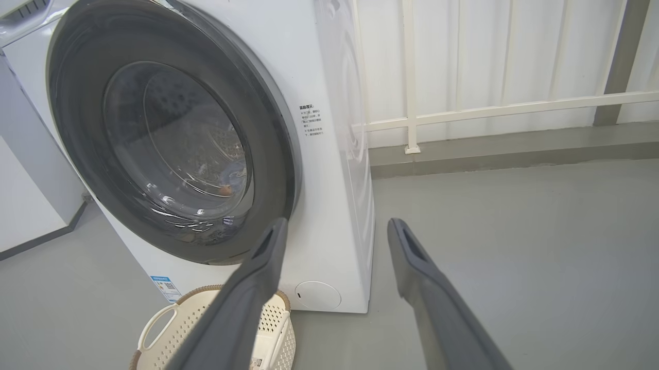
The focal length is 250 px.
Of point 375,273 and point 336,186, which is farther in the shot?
point 375,273

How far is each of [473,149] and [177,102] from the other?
1.14 m

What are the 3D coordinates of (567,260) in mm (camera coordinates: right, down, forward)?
(583, 188, 590)

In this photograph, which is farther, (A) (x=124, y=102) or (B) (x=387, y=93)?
(B) (x=387, y=93)

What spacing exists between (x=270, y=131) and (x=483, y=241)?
26.89 inches

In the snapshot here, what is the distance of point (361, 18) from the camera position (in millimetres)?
971

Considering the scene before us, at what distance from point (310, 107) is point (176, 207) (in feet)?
1.21

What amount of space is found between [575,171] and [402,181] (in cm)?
65.7

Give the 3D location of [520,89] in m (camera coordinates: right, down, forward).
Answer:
(0.796, -0.389, 1.020)

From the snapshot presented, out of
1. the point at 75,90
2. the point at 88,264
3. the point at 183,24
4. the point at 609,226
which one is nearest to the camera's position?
the point at 183,24

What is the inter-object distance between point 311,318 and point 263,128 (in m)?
0.47

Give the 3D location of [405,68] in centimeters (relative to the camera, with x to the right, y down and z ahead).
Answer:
(31.5, -46.8, 101.5)

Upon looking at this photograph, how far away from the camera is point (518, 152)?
1.03 meters

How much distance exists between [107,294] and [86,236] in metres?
0.66

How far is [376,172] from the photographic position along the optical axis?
1.17 m

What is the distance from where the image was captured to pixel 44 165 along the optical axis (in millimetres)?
1356

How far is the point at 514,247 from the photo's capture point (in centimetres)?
66.6

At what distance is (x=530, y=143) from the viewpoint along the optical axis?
106.9 centimetres

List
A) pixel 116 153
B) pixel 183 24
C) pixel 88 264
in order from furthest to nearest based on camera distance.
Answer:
pixel 88 264 → pixel 116 153 → pixel 183 24

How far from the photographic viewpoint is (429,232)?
31.40 inches

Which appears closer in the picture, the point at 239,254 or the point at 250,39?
the point at 250,39

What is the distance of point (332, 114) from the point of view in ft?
1.20

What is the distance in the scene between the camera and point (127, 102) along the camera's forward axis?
0.45 meters
